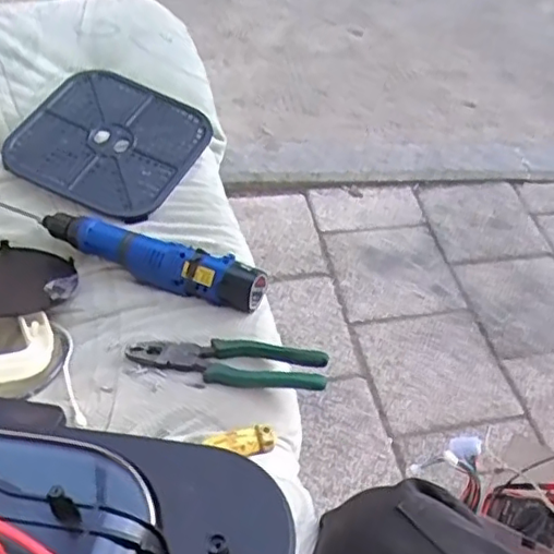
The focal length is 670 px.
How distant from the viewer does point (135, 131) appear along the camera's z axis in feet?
2.918

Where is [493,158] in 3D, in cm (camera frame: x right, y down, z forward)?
(49.9, -27.3, 153.6)

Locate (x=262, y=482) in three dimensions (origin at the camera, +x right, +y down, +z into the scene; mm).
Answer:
(-9, 124, 404)

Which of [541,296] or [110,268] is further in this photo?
[541,296]

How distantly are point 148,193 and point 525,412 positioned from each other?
72.1 cm

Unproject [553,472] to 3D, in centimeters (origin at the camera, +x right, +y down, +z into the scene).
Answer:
(36.5, 25.8, 86.1)

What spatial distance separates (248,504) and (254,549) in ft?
0.093

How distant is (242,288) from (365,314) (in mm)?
571

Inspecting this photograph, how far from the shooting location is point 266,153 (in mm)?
1450

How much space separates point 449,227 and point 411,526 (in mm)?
1016

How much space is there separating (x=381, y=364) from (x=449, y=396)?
0.422 ft

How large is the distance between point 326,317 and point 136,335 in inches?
21.75

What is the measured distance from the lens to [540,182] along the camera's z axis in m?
1.509

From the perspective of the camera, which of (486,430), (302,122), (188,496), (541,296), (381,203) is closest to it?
(188,496)

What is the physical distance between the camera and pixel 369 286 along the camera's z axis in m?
1.286

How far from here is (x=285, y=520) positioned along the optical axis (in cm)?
38.5

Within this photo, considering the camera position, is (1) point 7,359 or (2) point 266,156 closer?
(1) point 7,359

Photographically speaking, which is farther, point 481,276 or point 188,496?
point 481,276

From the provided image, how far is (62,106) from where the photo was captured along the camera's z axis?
89.9 centimetres

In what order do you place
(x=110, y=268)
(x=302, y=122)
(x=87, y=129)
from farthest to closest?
(x=302, y=122), (x=87, y=129), (x=110, y=268)

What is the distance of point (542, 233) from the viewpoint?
140.8cm

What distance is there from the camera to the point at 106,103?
90.7 centimetres

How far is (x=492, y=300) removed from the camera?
1.284 meters
